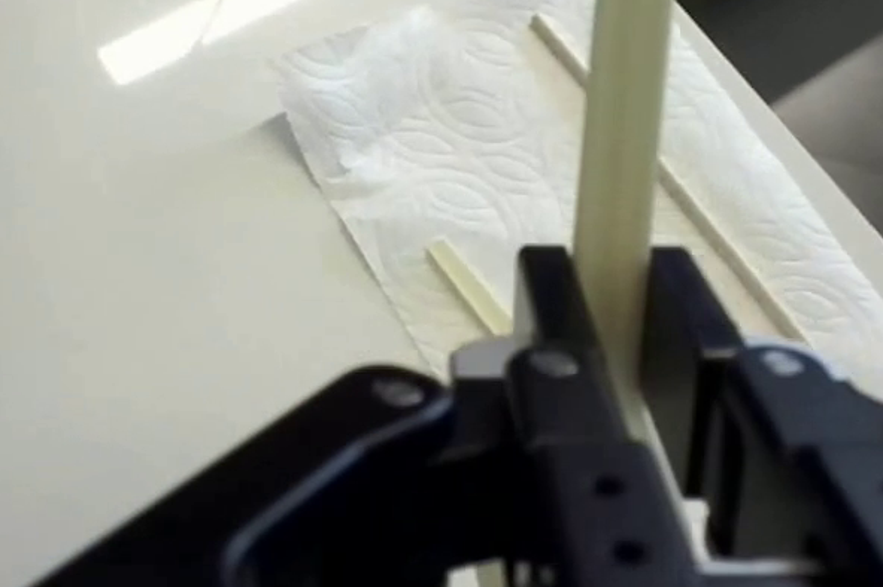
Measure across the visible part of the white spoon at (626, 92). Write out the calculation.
True size ≈ 1.1 cm
Endpoints: (585, 90), (663, 95)
Apparent size = √((663 - 585)² + (95 - 90)²) = 78 px
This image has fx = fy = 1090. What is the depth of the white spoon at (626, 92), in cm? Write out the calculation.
Distance from the camera = focal length × true size / apparent size = 1090 × 1.1 / 78 = 15.4 cm
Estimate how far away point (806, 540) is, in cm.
10.2
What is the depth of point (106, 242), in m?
0.40
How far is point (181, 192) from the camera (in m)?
0.41
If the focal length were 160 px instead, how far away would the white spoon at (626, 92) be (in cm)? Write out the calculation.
Distance from the camera = focal length × true size / apparent size = 160 × 1.1 / 78 = 2.3 cm
